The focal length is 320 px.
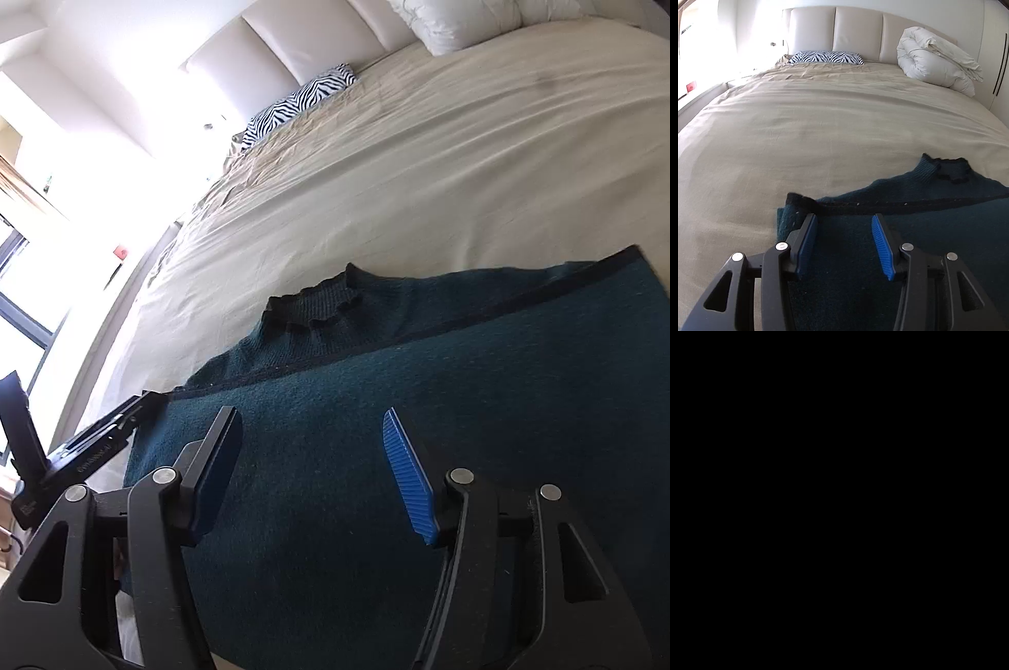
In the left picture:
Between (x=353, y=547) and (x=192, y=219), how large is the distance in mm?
1047

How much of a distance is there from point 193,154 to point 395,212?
205.7cm

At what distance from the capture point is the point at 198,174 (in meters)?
1.86

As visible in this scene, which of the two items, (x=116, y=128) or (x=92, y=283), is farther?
(x=92, y=283)

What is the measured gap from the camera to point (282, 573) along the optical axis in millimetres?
157

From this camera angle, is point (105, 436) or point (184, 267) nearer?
point (105, 436)

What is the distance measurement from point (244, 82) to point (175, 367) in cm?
158.3

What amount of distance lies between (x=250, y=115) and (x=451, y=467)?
180.7cm

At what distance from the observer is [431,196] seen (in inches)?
11.75

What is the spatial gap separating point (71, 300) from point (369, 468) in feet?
8.89

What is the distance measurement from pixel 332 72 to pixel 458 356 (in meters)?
1.44

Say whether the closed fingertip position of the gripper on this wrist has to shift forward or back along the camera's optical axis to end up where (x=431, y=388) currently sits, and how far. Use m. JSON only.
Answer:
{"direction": "forward", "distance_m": 0.048}

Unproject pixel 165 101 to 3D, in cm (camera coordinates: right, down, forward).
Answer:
(-104.5, -149.1, 137.7)

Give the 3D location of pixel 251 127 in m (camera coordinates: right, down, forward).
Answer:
(-0.381, -0.987, 1.229)

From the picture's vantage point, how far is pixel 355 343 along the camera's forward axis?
23.6 cm

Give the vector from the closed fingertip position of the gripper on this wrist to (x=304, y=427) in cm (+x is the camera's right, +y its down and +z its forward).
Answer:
(-1.3, 2.9, 8.4)

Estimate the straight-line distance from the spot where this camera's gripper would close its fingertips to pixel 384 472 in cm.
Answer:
6.6

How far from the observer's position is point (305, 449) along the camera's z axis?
0.20 metres

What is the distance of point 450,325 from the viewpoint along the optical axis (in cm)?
19.6

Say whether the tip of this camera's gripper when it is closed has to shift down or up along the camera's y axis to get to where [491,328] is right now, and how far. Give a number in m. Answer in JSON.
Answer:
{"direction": "up", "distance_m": 0.039}

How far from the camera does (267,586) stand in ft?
0.51

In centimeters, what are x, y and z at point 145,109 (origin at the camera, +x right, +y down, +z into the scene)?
(-121.6, -149.7, 141.1)

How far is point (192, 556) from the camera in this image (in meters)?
0.20

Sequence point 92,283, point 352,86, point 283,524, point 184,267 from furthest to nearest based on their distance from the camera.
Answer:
point 92,283
point 352,86
point 184,267
point 283,524

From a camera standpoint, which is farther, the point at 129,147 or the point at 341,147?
the point at 129,147

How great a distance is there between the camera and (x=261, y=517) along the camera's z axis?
0.19m

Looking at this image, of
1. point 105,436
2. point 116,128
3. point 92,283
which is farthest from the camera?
point 92,283
